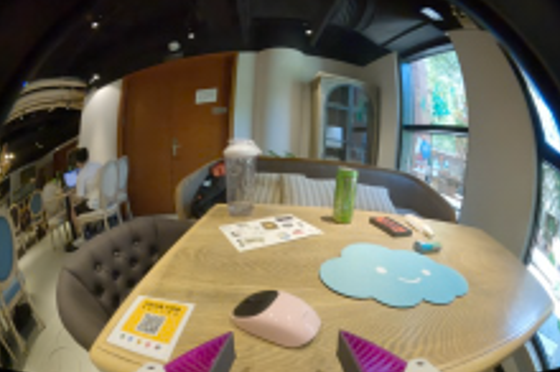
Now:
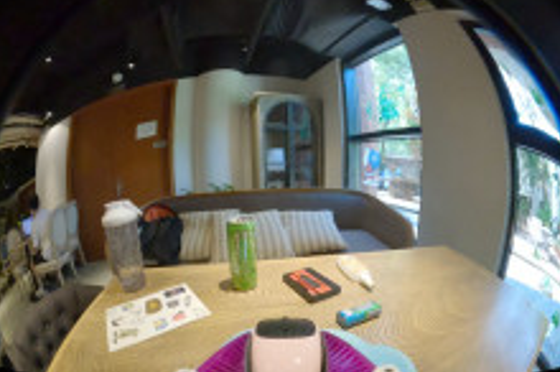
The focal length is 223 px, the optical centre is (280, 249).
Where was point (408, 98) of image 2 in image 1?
[457, 98]
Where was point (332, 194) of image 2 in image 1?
[387, 174]
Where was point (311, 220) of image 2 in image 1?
[370, 193]
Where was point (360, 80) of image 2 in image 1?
[415, 75]
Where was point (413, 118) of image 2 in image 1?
[462, 118]
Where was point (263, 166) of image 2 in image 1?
[322, 141]
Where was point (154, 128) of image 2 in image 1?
[214, 95]
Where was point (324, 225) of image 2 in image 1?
[381, 199]
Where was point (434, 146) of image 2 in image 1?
[478, 147]
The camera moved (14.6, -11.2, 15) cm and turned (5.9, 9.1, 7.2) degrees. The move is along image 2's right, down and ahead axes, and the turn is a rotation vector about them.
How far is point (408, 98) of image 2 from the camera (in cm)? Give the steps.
In image 1: (457, 98)
Lens distortion: too large to triangulate
Depth ~ 130.1 cm
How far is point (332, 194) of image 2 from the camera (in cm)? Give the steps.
In image 1: (387, 174)
Lens distortion: too large to triangulate
Depth ~ 152.9 cm
